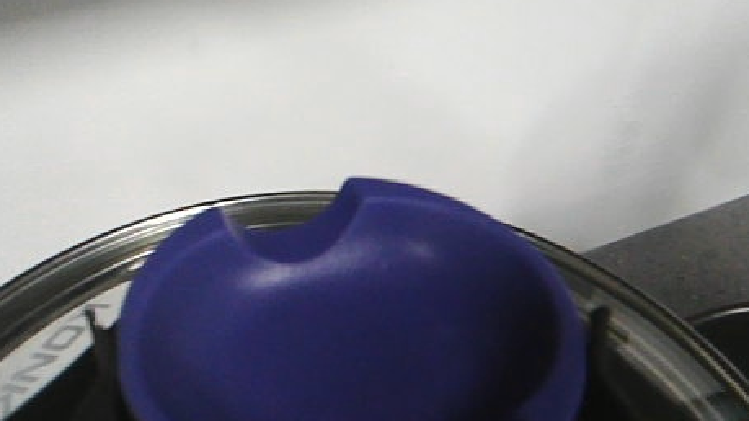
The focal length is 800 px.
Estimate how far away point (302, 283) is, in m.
0.105
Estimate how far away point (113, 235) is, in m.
0.205
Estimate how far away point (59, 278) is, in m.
0.185
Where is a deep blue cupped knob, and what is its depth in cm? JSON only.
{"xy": [361, 369], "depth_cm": 10.0}
